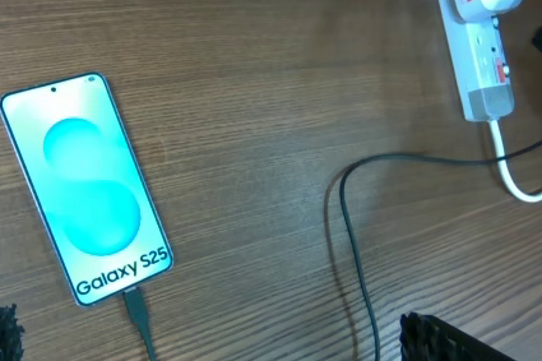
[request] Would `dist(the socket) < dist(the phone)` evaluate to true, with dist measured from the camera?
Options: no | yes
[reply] no
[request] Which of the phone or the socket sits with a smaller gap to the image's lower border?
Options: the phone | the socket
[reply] the phone
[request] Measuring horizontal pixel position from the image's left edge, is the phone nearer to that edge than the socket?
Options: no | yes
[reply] yes
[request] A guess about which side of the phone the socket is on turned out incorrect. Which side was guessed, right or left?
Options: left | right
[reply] left
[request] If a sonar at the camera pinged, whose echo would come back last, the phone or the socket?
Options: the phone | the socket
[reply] the socket
